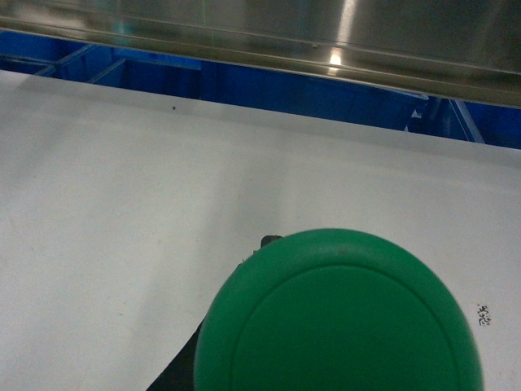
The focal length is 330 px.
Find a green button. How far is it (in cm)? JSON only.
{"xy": [338, 318], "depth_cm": 6.5}
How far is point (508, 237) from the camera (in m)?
0.33
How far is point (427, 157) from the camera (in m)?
0.40
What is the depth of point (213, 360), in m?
0.07
